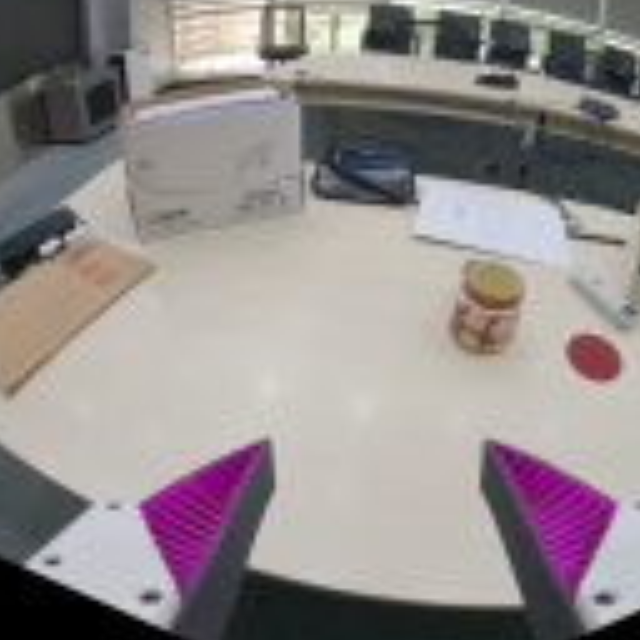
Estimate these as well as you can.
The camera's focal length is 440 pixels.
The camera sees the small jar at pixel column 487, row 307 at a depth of 49.3 centimetres.
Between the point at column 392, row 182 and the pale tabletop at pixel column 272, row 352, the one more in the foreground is the pale tabletop at pixel column 272, row 352.
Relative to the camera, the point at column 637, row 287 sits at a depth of 58.1 centimetres.
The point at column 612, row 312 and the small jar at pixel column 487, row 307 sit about 25.6 centimetres from each other.
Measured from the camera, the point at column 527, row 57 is 382.7 centimetres away.
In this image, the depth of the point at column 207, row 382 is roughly 52.6 centimetres.
